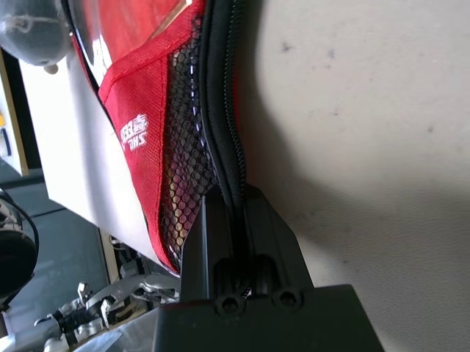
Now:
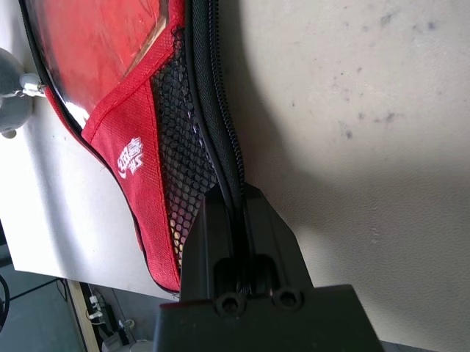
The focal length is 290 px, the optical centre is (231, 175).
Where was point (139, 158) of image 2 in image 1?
[142, 135]
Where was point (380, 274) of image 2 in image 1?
[392, 336]
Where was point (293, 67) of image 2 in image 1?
[348, 60]
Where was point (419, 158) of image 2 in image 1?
out of view
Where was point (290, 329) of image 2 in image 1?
on the gripper
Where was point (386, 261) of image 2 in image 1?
[404, 326]
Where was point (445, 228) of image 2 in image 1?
out of view
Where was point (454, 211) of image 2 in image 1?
out of view
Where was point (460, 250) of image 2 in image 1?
out of view
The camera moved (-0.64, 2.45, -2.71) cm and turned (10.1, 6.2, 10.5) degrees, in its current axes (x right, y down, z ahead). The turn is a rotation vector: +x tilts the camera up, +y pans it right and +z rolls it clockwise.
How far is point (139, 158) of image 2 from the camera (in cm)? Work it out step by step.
Match in image 1: (142, 135)
Lens distortion: small
Corrected for the turn = (142, 135) rotated by (-10.1, -6.2, -10.5) degrees = (105, 206)
Parallax in y = 206 − 158 = 48 px
Pixels from centre = 206 − 175 = 31 px
Depth = (focal length × move down − pixels from centre × move ahead) / parallax = (290 × 2.45 − 31 × (-2.71)) / 48 = (710.5 − (-84.01)) / 48 = 794.51 / 48 = 16.6 cm
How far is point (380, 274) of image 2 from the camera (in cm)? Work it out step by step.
Match in image 1: (392, 336)
Lens distortion: small
Corrected for the turn = (392, 336) rotated by (-10.1, -6.2, -10.5) degrees = (400, 365)
Parallax in y = 365 − 274 = 91 px
Pixels from centre = 365 − 175 = 190 px
Depth = (focal length × move down − pixels from centre × move ahead) / parallax = (290 × 2.45 − 190 × (-2.71)) / 91 = (710.5 − (-514.9)) / 91 = 1225.4 / 91 = 13.5 cm
